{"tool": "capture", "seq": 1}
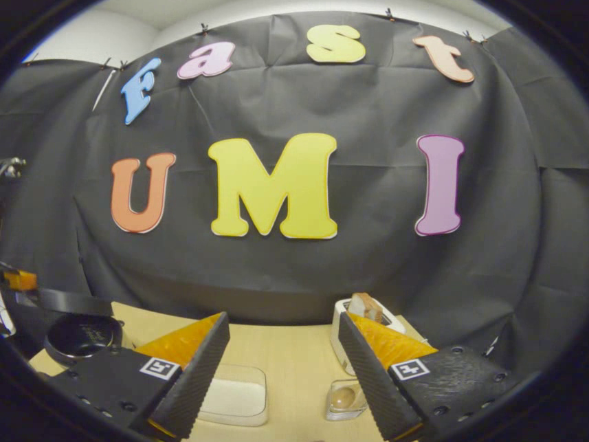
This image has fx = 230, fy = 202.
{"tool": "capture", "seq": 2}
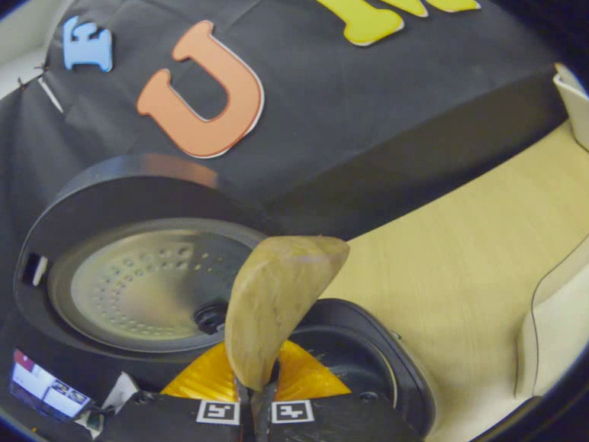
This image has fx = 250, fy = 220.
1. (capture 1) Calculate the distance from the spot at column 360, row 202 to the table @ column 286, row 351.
52.2 centimeters
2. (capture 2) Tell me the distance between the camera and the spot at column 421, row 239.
43.3 centimeters
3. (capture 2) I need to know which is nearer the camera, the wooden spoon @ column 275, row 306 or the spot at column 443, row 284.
the wooden spoon @ column 275, row 306
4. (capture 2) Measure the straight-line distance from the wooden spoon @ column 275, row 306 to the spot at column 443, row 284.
35.3 centimeters
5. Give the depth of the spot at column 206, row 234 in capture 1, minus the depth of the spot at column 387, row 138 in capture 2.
23.6 centimeters
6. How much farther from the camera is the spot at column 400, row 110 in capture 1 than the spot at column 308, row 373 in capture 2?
45.7 centimeters
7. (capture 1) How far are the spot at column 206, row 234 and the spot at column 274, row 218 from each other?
21.2 centimeters
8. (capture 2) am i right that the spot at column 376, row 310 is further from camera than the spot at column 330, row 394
yes
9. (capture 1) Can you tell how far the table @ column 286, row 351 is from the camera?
52.7 centimeters
